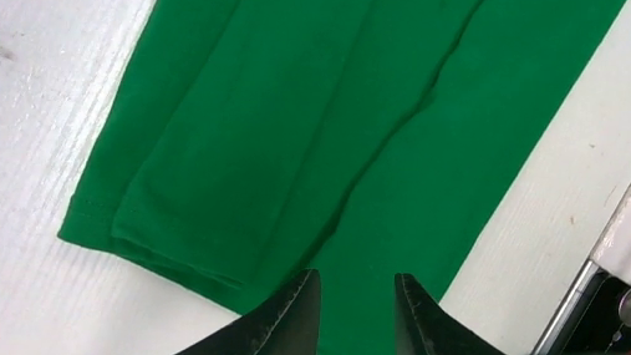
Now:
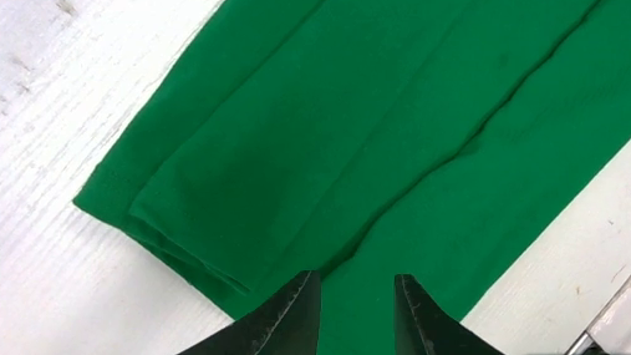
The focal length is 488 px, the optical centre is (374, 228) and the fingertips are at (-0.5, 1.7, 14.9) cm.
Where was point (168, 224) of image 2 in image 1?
[150, 238]
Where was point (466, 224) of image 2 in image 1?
[441, 177]
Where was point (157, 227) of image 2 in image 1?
[140, 243]
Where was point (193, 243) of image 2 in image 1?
[178, 250]
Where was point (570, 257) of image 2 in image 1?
[557, 188]
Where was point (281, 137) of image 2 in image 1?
[239, 132]
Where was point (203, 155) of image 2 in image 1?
[167, 166]
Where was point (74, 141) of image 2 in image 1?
[45, 178]
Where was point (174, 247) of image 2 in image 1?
[162, 258]
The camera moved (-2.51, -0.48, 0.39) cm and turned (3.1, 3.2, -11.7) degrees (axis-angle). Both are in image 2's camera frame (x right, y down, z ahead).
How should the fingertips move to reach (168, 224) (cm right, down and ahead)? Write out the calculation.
Same point in image 1: (150, 238)
Lens distortion: small
With the camera's turn undone = (150, 238) rotated by (-3.1, -3.2, 11.7) degrees = (116, 215)
Parallax in x = 116 - 168 = -52 px
Pixels from centre = 116 - 374 = -258 px
Depth = (focal length * move right - pixels from centre * move ahead) / parallax = (488 * (-2.51) - (-258) * 0.39) / (-52) = (-1224.88 - (-100.62)) / (-52) = -1124.26 / (-52) = 21.6 cm
Right of the camera = (x - centre x) * depth / focal length = (168 - 374) * 21.6 / 488 = -9.1 cm
Down from the camera = (y - centre y) * depth / focal length = (224 - 228) * 21.6 / 488 = -0.2 cm
From the fingertips = (right, down, depth) - fingertips = (-9.1, -0.2, 21.6) - (-0.5, 1.7, 14.9) = (-8.6, -1.9, 6.7) cm
If I closed now, would that point be between the fingertips? no
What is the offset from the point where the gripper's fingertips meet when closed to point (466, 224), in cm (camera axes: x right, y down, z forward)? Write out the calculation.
Same point in image 1: (441, 177)
Lens distortion: small
With the camera's turn undone = (441, 177) rotated by (-3.1, -3.2, 11.7) degrees = (420, 215)
Parallax in x = 420 - 466 = -46 px
Pixels from centre = 420 - 374 = 46 px
Depth = (focal length * move right - pixels from centre * move ahead) / parallax = (488 * (-2.51) - 46 * 0.39) / (-46) = (-1224.88 - 17.94) / (-46) = -1242.82 / (-46) = 27.0 cm
Right of the camera = (x - centre x) * depth / focal length = (466 - 374) * 27.0 / 488 = 5.1 cm
Down from the camera = (y - centre y) * depth / focal length = (224 - 228) * 27.0 / 488 = -0.2 cm
From the fingertips = (right, down, depth) - fingertips = (5.1, -0.2, 27.0) - (-0.5, 1.7, 14.9) = (5.6, -1.9, 12.1) cm
If I closed now, would that point be between the fingertips? no
